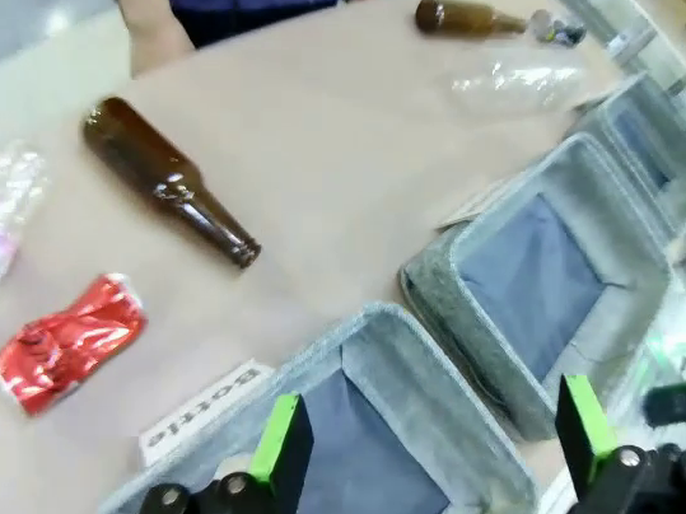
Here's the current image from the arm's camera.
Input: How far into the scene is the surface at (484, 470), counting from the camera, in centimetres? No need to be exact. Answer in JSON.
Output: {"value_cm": 35}
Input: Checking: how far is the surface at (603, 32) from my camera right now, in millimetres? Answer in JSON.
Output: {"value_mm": 2687}
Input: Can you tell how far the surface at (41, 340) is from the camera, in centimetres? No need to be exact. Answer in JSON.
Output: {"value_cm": 27}
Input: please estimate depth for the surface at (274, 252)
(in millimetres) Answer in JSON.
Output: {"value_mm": 403}
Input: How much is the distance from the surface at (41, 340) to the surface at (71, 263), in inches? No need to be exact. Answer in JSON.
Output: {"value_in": 3}
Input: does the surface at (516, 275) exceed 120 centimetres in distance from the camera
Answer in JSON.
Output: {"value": false}
